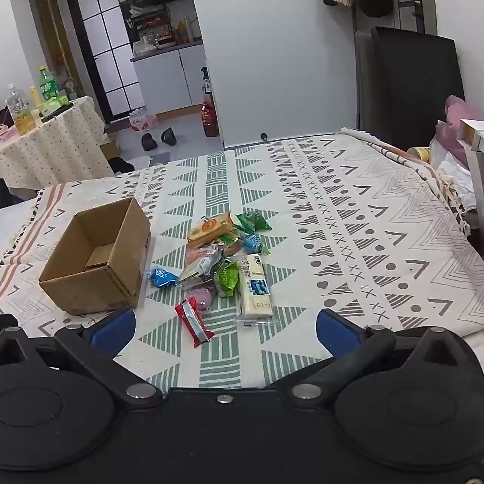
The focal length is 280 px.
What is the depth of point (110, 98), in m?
2.987
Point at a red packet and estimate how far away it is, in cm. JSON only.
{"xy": [186, 309], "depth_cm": 38.9}
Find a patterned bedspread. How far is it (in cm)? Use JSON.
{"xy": [362, 240], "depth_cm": 45.4}
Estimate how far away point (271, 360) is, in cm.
33.0
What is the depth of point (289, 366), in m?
0.316
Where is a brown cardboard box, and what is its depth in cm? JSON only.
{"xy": [92, 271], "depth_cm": 37.1}
